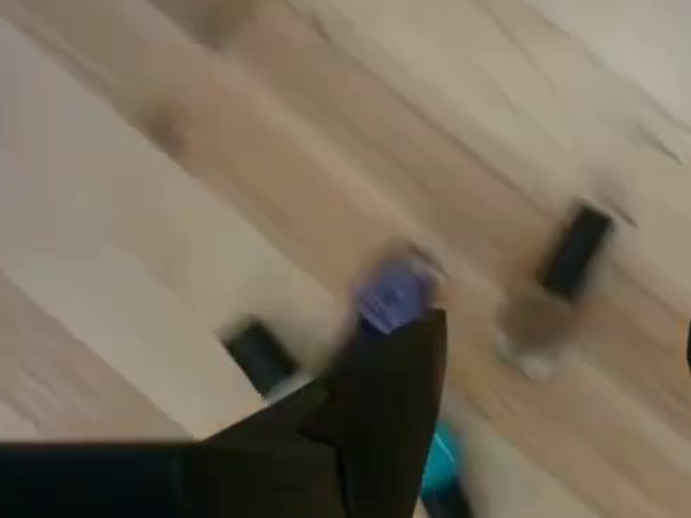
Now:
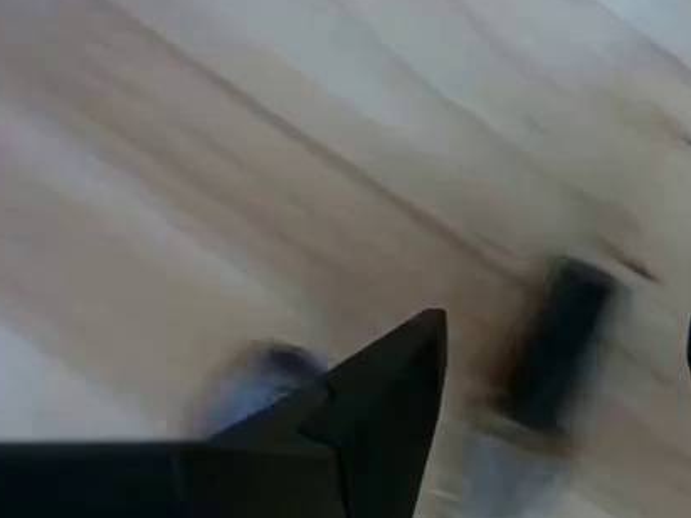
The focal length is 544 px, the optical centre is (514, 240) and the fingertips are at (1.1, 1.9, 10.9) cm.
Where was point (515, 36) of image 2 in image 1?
[560, 79]
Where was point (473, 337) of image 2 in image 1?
[518, 246]
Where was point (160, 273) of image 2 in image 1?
[343, 198]
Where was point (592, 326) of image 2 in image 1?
[596, 244]
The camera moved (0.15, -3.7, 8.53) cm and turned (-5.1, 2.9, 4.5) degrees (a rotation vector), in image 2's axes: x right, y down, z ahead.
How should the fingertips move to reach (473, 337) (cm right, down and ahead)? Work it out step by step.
Match in image 1: (518, 246)
Lens distortion: small
Corrected for the turn = (518, 246) rotated by (5.1, -2.9, -4.5) degrees = (489, 198)
Shift in y = 198 - 337 = -139 px
Pixels from centre = 198 - 240 = -42 px
Depth = (focal length * move down - pixels from centre * move ahead) / shift = (544 * (-3.7) - (-42) * 8.53) / (-139) = (-2012.8 - (-358.26)) / (-139) = -1654.54 / (-139) = 11.9 cm
Right of the camera = (x - centre x) * depth / focal length = (473 - 514) * 11.9 / 544 = -0.9 cm
Down from the camera = (y - centre y) * depth / focal length = (337 - 240) * 11.9 / 544 = 2.1 cm
Offset = (right, down, depth) - fingertips = (-0.9, 2.1, 11.9) - (1.1, 1.9, 10.9) = (-2.0, 0.2, 1.0) cm
Would the fingertips close on that exact spot? maybe
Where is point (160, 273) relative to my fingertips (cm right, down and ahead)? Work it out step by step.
Match in image 1: (343, 198)
Lens distortion: small
Corrected for the turn = (343, 198) rotated by (5.1, -2.9, -4.5) degrees = (306, 163)
Shift in x = 306 - 160 = 146 px
Pixels from centre = 306 - 514 = -208 px
Depth = (focal length * move right - pixels from centre * move ahead) / shift = (544 * 0.15 - (-208) * 8.53) / 146 = (81.6 - (-1774.24)) / 146 = 1855.84 / 146 = 12.7 cm
Right of the camera = (x - centre x) * depth / focal length = (160 - 514) * 12.7 / 544 = -8.3 cm
Down from the camera = (y - centre y) * depth / focal length = (273 - 240) * 12.7 / 544 = 0.8 cm
Offset = (right, down, depth) - fingertips = (-8.3, 0.8, 12.7) - (1.1, 1.9, 10.9) = (-9.4, -1.1, 1.8) cm
Would the fingertips close on that exact spot? no
